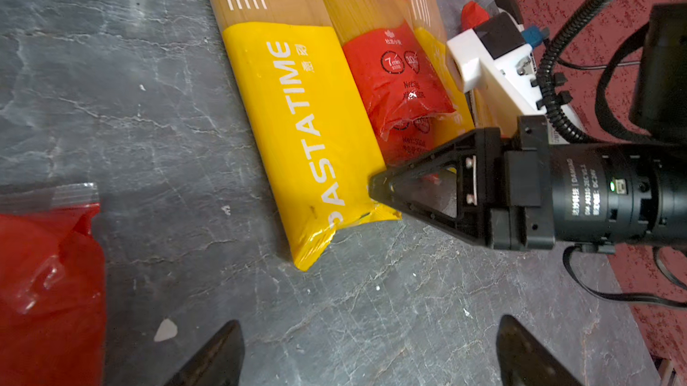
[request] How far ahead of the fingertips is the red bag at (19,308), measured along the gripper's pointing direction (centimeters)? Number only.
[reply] 0.8
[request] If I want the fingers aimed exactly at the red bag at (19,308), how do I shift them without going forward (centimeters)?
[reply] left: 11.0, then up: 0.4
